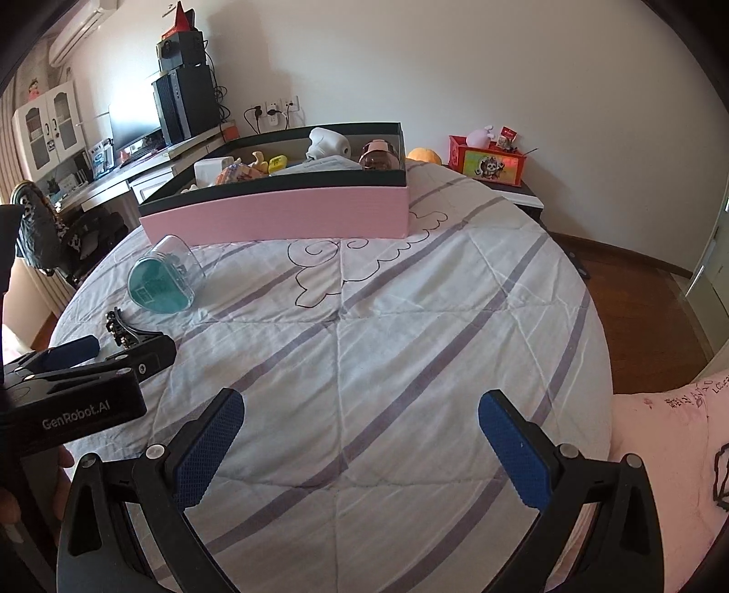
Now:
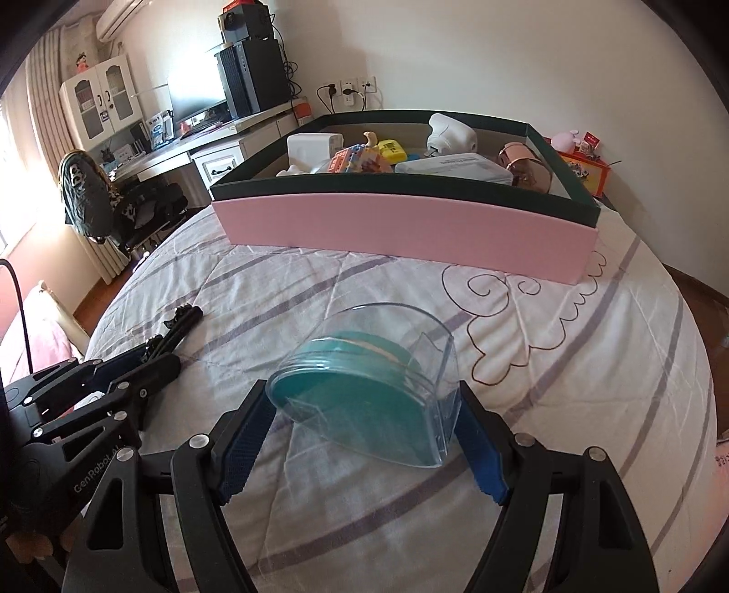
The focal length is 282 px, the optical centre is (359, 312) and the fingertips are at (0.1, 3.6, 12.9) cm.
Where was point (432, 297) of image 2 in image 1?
[277, 259]
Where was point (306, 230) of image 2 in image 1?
[202, 230]
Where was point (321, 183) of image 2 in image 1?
[206, 194]
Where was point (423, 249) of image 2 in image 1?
[280, 231]
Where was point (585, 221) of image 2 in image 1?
[398, 182]
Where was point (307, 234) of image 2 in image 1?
[203, 233]
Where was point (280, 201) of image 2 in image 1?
[183, 211]
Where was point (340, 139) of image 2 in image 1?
[232, 161]
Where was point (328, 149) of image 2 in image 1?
[221, 170]
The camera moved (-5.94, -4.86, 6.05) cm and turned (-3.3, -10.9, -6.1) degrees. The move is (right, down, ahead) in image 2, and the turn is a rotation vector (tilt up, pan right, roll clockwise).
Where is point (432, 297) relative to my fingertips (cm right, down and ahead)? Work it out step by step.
Same point in image 1: (277, 259)
Lens distortion: too large to triangulate
Depth by eye ≈ 15.7 cm
Right of the camera ≈ 4.2 cm
Down from the camera ≈ -0.9 cm
Offset = (right, down, depth) − fingertips = (4.2, -0.9, 15.7) − (0.1, 3.6, 12.9) = (4.1, -4.5, 2.8) cm
Between the fingers? no
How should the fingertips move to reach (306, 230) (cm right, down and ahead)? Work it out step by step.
Same point in image 1: (202, 230)
Lens distortion: too large to triangulate
Depth by eye ≈ 19.3 cm
Right of the camera ≈ -3.8 cm
Down from the camera ≈ -5.9 cm
Offset = (right, down, depth) − fingertips = (-3.8, -5.9, 19.3) − (0.1, 3.6, 12.9) = (-3.9, -9.5, 6.4) cm
Between the fingers? no
